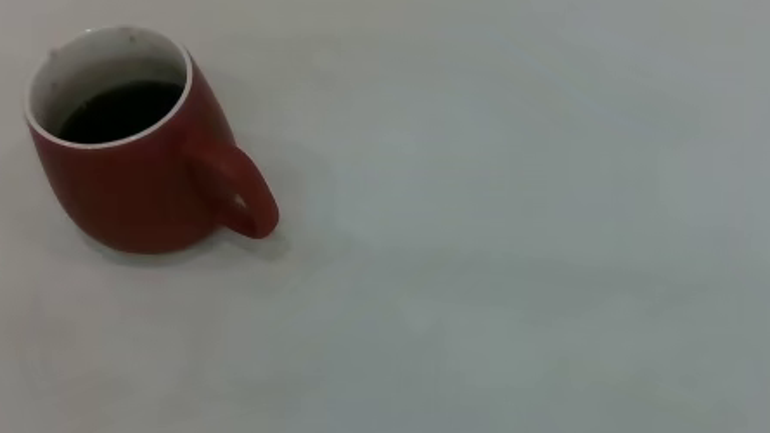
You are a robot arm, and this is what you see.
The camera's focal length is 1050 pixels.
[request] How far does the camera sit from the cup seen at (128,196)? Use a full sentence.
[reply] From the lens, the cup seen at (128,196) is about 52.9 centimetres away.
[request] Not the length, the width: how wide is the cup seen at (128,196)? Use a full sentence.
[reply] In reality, the cup seen at (128,196) is 9.6 centimetres wide.
